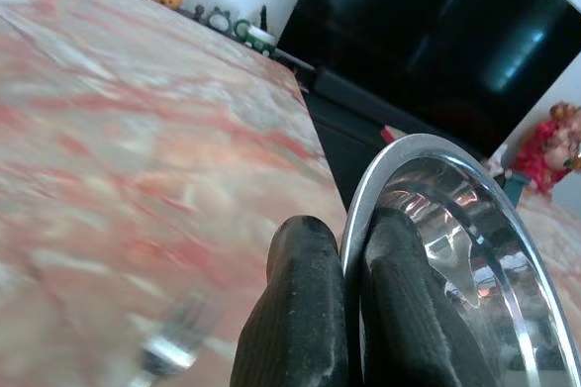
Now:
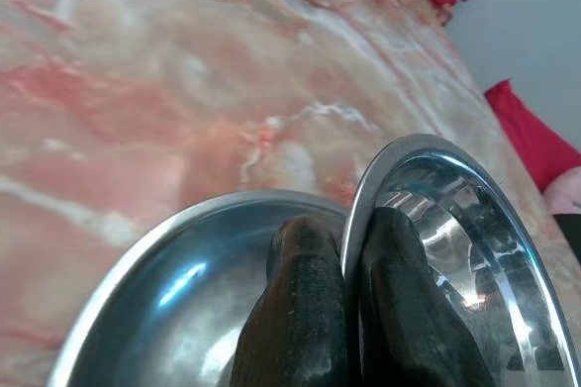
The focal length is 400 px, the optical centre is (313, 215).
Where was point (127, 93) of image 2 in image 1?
[232, 254]
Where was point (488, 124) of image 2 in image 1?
hidden
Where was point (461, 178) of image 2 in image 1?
on the gripper
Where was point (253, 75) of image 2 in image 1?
hidden
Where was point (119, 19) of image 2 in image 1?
[219, 199]
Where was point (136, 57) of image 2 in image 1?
[233, 226]
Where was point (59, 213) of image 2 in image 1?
[206, 346]
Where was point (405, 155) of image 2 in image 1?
on the gripper
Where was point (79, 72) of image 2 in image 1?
[202, 242]
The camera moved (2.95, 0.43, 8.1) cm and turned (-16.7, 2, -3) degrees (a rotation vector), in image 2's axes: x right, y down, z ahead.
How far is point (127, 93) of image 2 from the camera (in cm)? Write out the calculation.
In image 1: (232, 254)
Lens distortion: small
With the camera's turn undone = (232, 254) rotated by (16.7, -2, 3) degrees = (217, 131)
Parallax in x = 217 - 127 = 90 px
Pixels from centre = 217 - 313 = -96 px
Depth = (focal length * move right - pixels from centre * move ahead) / parallax = (400 * 2.95 - (-96) * 8.1) / 90 = (1180 - (-777.6)) / 90 = 1957.6 / 90 = 21.8 cm
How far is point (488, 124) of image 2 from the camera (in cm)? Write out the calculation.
In image 1: hidden, so can't triangulate
Estimated depth ~ 55.3 cm
